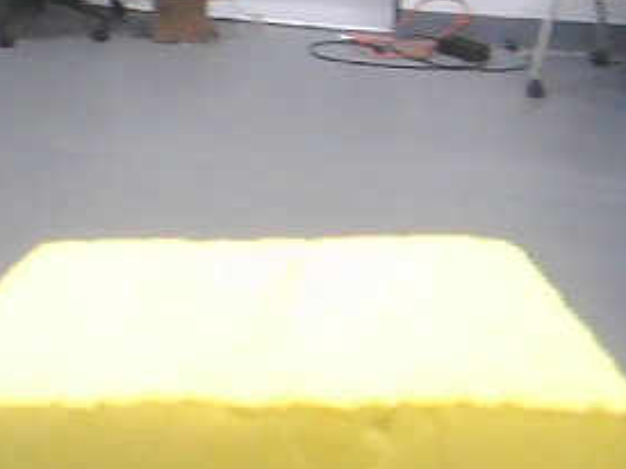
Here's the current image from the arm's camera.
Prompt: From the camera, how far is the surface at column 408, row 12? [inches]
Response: Approx. 159.2 inches.

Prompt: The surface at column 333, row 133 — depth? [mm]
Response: Approx. 3123 millimeters.

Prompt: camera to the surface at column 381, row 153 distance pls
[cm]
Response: Approx. 299.4 centimeters.

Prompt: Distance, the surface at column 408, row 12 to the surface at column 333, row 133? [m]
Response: Approx. 1.094 meters.

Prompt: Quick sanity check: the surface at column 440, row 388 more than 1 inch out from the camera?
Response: Yes.

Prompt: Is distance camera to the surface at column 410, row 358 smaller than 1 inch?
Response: No.

